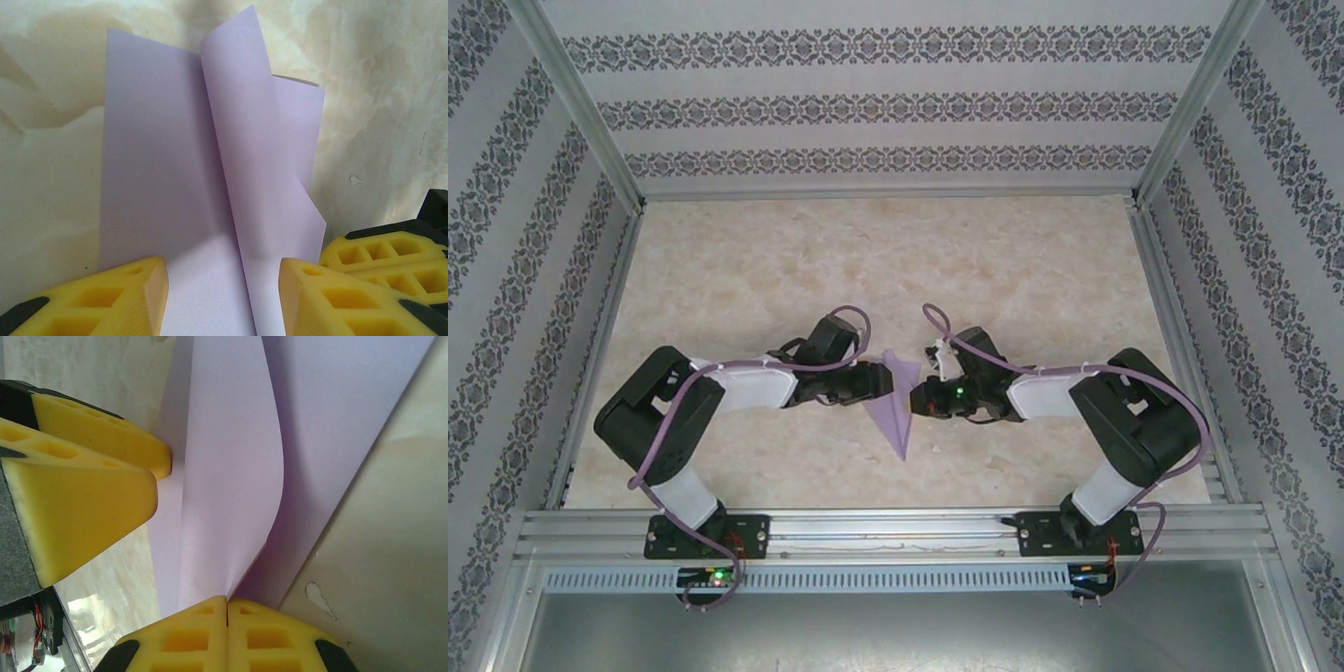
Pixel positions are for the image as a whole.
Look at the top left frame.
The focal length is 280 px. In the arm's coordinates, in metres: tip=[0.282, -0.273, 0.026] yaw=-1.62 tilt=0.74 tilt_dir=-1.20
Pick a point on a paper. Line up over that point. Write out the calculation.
Paper: pixel (161, 154)
Spot straight below the gripper: (199, 256)
Gap right in the image ≈ -0.015 m
Gap up in the image ≈ 0.039 m
Image right, in the arm's axes = (cos(yaw), sin(yaw)) = (cos(-1.62), sin(-1.62)) = (-0.049, -0.999)
Image up, in the arm's axes = (-sin(yaw), cos(yaw)) = (0.999, -0.049)
Move = gap right × image right + gap up × image up = -0.015 × (-0.049, -0.999) + 0.039 × (0.999, -0.049) = (0.040, 0.013) m
New position = tip + move = (0.282, -0.273) + (0.040, 0.013) = (0.322, -0.260) m
Distance to move = √(0.040² + 0.013²) = 0.042 m
Already lined up (within 0.02 m)? 0.042 ≥ 0.02, so no
